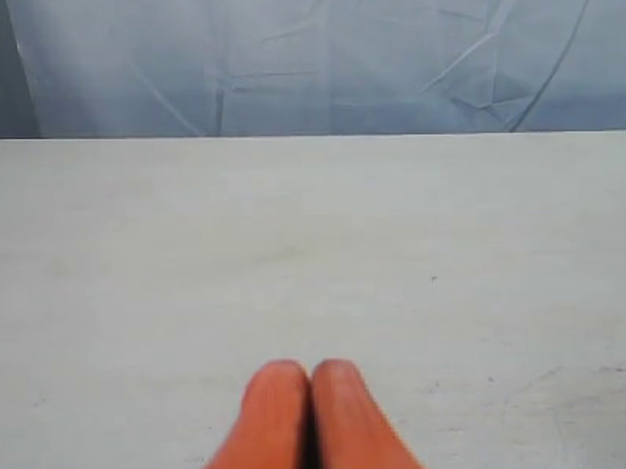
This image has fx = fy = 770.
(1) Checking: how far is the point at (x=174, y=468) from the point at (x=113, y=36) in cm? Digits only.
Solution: 47.0
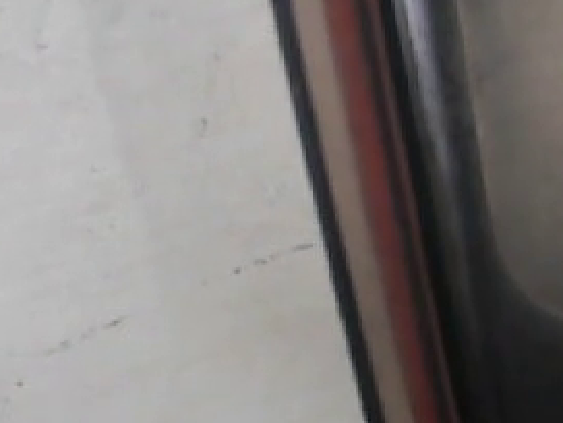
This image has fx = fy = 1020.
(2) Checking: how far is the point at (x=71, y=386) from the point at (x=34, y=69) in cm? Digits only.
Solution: 5.5
